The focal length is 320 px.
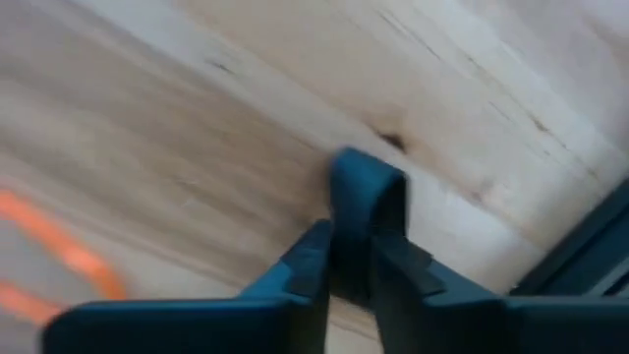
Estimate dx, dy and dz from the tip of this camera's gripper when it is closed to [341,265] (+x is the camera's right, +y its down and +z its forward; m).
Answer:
(-0.004, 0.009, -0.009)

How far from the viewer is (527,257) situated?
136mm

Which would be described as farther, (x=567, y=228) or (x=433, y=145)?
(x=567, y=228)

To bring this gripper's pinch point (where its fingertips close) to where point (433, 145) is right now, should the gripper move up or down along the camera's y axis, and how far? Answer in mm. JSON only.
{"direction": "up", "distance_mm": 30}

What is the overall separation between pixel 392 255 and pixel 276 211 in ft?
0.161

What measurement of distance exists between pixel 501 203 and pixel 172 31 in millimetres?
126

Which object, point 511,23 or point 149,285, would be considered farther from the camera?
point 149,285

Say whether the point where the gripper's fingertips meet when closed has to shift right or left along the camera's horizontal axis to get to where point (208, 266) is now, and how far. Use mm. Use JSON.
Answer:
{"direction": "left", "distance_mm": 52}

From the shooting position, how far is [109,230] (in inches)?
4.22

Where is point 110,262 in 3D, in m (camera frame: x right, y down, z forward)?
(-0.074, 0.030, 0.111)

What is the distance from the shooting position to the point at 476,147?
112 millimetres

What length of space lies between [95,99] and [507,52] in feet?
0.410

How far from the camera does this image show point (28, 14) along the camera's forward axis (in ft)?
0.265

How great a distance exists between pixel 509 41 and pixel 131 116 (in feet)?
0.385

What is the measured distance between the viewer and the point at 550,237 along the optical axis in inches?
5.23

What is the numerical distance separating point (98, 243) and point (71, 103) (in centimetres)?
4.7

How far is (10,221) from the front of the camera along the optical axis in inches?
3.99

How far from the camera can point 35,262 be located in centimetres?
10.8

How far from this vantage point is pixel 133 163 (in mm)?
99

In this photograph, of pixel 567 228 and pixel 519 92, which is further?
pixel 567 228

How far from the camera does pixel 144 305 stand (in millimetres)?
34

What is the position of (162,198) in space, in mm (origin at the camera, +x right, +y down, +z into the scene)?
(-52, 7, 105)

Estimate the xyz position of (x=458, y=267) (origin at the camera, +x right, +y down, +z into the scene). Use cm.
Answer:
(5.8, 3.8, 13.3)

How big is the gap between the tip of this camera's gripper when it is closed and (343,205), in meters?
0.014

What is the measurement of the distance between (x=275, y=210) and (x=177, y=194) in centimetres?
3.3
